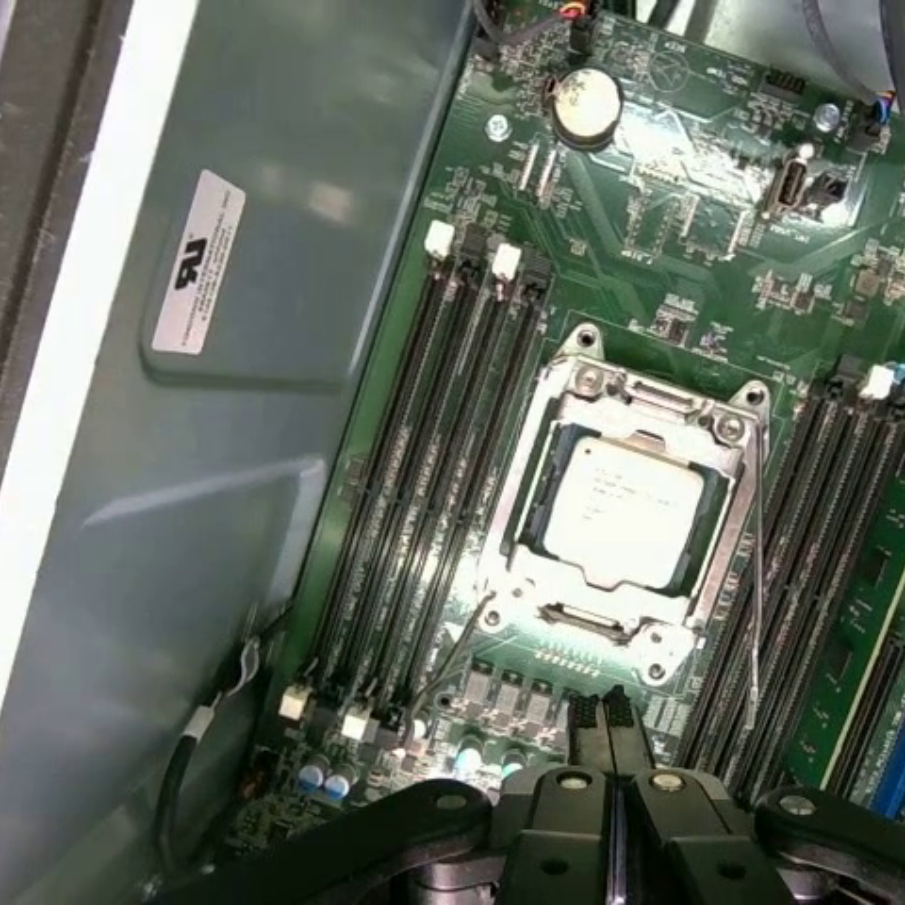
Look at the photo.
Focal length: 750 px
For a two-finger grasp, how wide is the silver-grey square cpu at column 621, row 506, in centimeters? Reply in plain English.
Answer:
It's about 4.3 cm across.
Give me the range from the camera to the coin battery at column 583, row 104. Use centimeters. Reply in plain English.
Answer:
I'd say 22.2 cm.
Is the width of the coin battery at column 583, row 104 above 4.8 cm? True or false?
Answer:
false
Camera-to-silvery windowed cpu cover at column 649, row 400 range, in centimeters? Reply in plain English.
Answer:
23.0 cm, roughly.
